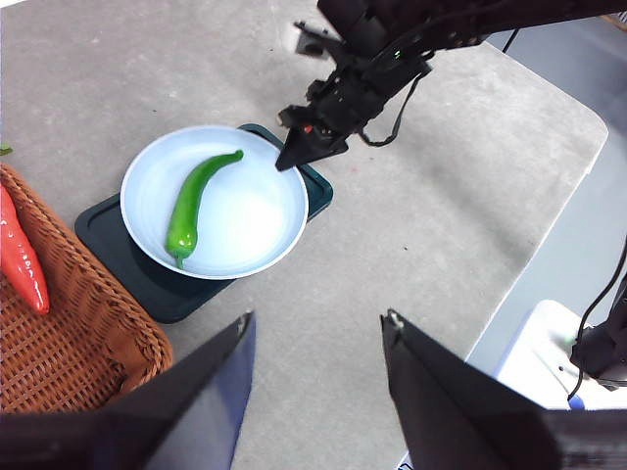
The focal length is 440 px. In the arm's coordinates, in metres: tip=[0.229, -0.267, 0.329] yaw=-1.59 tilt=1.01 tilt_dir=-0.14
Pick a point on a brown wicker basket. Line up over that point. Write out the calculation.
Brown wicker basket: pixel (74, 357)
Going straight down, the gripper lands: below the image
Gap right in the image ≈ -0.168 m
Gap up in the image ≈ 0.095 m
Image right, in the arm's axes = (cos(yaw), sin(yaw)) = (cos(-1.59), sin(-1.59)) = (-0.019, -1.000)
Image up, in the arm's axes = (-sin(yaw), cos(yaw)) = (1.000, -0.019)
Move = gap right * image right + gap up * image up = -0.168 * (-0.019, -1.000) + 0.095 * (1.000, -0.019) = (0.098, 0.166) m
Goal = tip + move = (0.229, -0.267) + (0.098, 0.166) = (0.327, -0.101) m
Length of the move = sqrt(0.098^2 + 0.166^2) = 0.193 m
Lined up before moving (within 0.02 m)? 0.193 >= 0.02, so no
